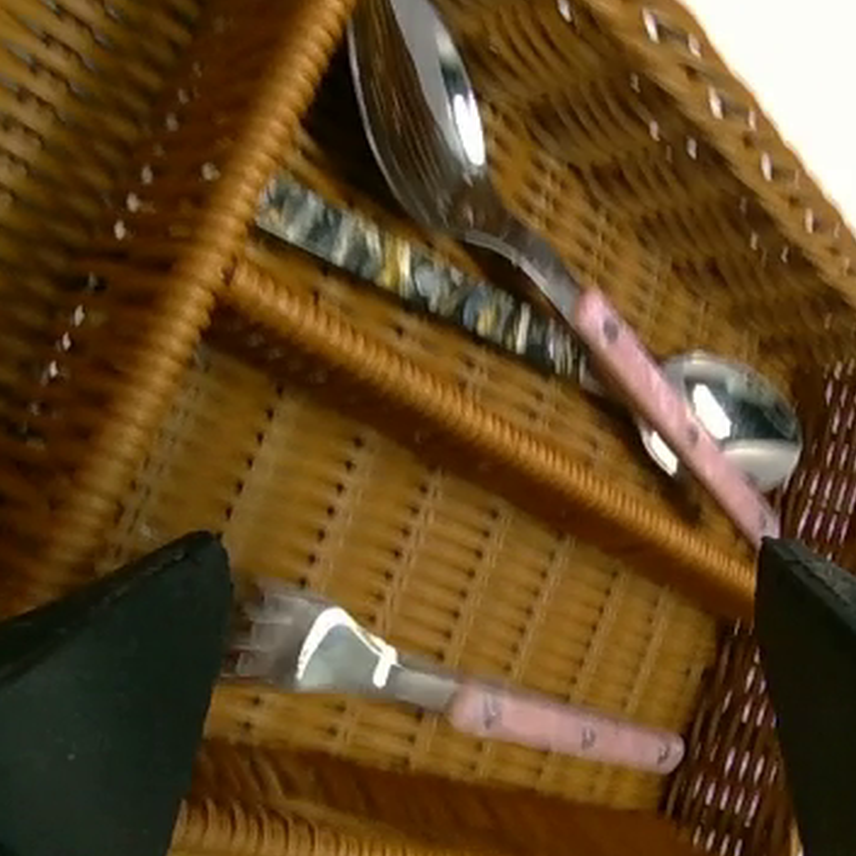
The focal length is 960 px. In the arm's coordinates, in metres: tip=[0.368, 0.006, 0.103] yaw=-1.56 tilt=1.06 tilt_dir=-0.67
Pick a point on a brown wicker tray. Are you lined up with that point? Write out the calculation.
Brown wicker tray: pixel (56, 151)
Going straight down, the gripper lands at: (210, 491)
Gap right in the image ~ -0.028 m
Gap up in the image ~ 0.067 m
Image right, in the arm's axes = (cos(yaw), sin(yaw)) = (cos(-1.56), sin(-1.56)) = (0.011, -1.000)
Image up, in the arm's axes = (-sin(yaw), cos(yaw)) = (1.000, 0.011)
Move = gap right * image right + gap up * image up = -0.028 * (0.011, -1.000) + 0.067 * (1.000, 0.011) = (0.067, 0.029) m
Target = tip + move = (0.368, 0.006) + (0.067, 0.029) = (0.435, 0.035) m
Length of the move = sqrt(0.067**2 + 0.029**2) = 0.073 m
Lined up (within 0.02 m)? 0.073 >= 0.02, so no
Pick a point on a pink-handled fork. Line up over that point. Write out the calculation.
Pink-handled fork: pixel (466, 702)
Going straight down, the gripper lands at: (210, 491)
Gap right in the image ~ 0.064 m
Gap up in the image ~ -0.065 m
Image right, in the arm's axes = (cos(yaw), sin(yaw)) = (cos(-1.56), sin(-1.56)) = (0.011, -1.000)
Image up, in the arm's axes = (-sin(yaw), cos(yaw)) = (1.000, 0.011)
Move = gap right * image right + gap up * image up = 0.064 * (0.011, -1.000) + (-0.065) * (1.000, 0.011) = (-0.064, -0.065) m
Target = tip + move = (0.368, 0.006) + (-0.064, -0.065) = (0.304, -0.059) m
Length of the move = sqrt((-0.064)**2 + (-0.065)**2) = 0.091 m
Lined up to begin with (within 0.02 m)? 0.091 >= 0.02, so no
